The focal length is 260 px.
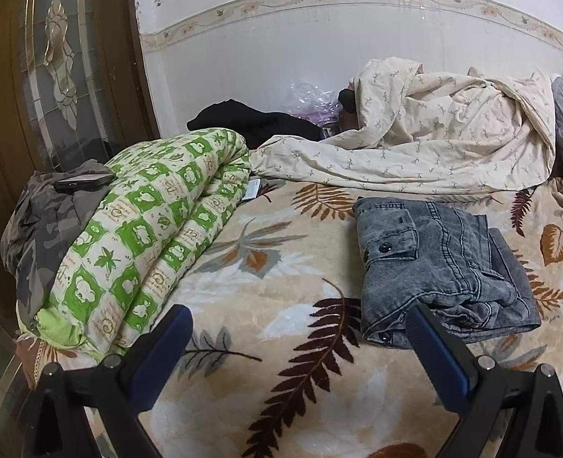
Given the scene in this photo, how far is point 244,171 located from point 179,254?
0.23 metres

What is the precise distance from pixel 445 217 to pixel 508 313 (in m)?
0.15

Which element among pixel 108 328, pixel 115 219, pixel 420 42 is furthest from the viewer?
pixel 420 42

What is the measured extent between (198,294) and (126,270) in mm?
102

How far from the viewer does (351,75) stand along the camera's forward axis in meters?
0.74

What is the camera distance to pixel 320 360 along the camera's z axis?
21.5cm

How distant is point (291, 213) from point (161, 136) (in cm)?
92.5

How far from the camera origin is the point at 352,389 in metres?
0.19

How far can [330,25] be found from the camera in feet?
2.15

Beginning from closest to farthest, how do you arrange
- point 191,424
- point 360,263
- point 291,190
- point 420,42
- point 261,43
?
point 191,424 < point 360,263 < point 291,190 < point 420,42 < point 261,43

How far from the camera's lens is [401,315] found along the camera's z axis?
0.19 metres

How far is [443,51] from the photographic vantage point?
1.882ft

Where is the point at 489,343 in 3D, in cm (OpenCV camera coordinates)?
(22.0, 12.3, 18.6)

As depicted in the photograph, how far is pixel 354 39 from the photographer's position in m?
0.66

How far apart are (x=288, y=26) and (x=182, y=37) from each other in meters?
0.47

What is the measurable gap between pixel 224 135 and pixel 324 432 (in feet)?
1.44

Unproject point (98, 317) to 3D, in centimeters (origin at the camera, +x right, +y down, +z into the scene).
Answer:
(-17.0, 8.1, 18.2)

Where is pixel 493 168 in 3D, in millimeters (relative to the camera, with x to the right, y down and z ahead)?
(482, -141, 425)

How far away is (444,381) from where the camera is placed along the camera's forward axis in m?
0.06

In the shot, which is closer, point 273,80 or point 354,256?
point 354,256

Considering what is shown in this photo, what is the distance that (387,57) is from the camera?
66.3 centimetres

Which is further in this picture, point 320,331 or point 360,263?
point 360,263

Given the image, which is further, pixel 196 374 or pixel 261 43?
pixel 261 43
